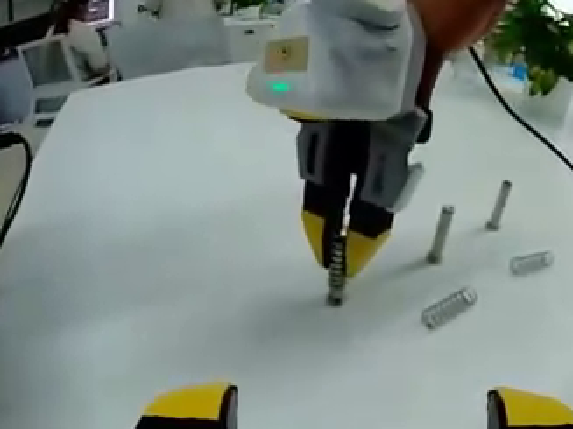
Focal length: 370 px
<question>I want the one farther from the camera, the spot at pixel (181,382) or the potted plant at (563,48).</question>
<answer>The potted plant at (563,48)</answer>
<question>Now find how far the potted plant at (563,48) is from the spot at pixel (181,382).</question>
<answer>Approximately 37.8 in</answer>
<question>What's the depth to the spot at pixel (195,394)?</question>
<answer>Approximately 3.8 in</answer>
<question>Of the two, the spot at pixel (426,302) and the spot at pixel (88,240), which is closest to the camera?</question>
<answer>The spot at pixel (426,302)</answer>
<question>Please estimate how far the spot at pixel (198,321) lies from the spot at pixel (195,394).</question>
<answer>Approximately 7.3 in</answer>
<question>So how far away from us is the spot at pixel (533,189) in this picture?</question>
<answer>Approximately 17.6 in</answer>
